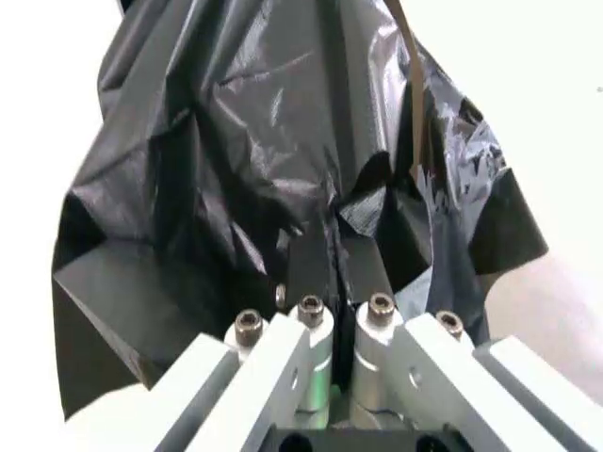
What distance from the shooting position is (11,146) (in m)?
0.196

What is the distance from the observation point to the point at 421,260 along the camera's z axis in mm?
131

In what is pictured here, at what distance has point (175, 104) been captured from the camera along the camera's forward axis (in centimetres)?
13.8

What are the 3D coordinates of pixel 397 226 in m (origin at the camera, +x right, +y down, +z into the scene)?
(0.043, -0.001, 0.136)

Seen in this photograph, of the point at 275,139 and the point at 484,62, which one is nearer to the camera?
the point at 275,139

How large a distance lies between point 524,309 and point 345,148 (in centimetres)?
55.1

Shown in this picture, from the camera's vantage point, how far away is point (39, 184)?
0.214 meters

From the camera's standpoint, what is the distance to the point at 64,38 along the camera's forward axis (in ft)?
0.622

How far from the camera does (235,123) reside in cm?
14.2

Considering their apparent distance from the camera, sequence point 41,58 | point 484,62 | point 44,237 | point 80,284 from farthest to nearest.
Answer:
point 484,62 → point 44,237 → point 41,58 → point 80,284

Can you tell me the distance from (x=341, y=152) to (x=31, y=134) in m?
0.211

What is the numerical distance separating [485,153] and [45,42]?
0.847ft

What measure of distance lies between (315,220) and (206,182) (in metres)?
0.055

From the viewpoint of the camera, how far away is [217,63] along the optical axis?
143 mm

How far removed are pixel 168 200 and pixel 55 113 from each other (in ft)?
0.426

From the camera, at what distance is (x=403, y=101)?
133 millimetres

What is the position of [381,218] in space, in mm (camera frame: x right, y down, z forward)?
(36, -4, 135)

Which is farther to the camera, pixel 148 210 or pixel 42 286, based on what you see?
pixel 42 286

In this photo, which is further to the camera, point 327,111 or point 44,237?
point 44,237

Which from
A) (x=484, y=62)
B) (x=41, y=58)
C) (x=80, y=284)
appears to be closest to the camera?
(x=80, y=284)

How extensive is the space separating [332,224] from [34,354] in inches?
11.93

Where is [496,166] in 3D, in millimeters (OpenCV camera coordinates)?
(96, -24, 149)

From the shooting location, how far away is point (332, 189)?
0.132 m
